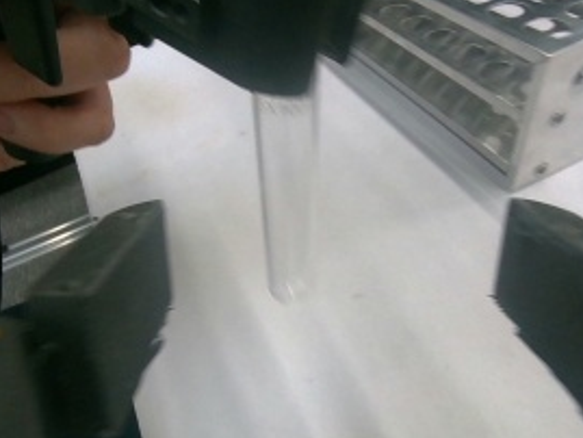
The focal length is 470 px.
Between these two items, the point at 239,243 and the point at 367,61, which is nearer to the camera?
the point at 239,243

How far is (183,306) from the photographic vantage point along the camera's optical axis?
0.734 ft

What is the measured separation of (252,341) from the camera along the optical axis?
8.05 inches

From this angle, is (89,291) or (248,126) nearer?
(89,291)

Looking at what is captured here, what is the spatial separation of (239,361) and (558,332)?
14.3 centimetres

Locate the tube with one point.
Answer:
[287, 191]

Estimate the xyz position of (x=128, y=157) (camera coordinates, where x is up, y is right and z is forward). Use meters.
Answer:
(0.041, -0.107, 0.314)

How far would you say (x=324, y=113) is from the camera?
312 millimetres

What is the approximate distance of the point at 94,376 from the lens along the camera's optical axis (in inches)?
2.86

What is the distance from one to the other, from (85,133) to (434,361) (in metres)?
0.16

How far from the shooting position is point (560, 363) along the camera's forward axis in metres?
0.08

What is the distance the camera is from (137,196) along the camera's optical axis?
28.5cm

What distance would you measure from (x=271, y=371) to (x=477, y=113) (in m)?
0.16

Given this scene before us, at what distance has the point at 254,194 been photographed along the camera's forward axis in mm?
270

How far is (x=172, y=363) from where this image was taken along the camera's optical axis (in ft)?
0.67

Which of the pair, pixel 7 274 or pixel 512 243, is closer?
pixel 512 243

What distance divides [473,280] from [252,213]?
0.389ft

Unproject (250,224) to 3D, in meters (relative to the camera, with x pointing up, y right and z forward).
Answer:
(-0.003, -0.022, 0.254)
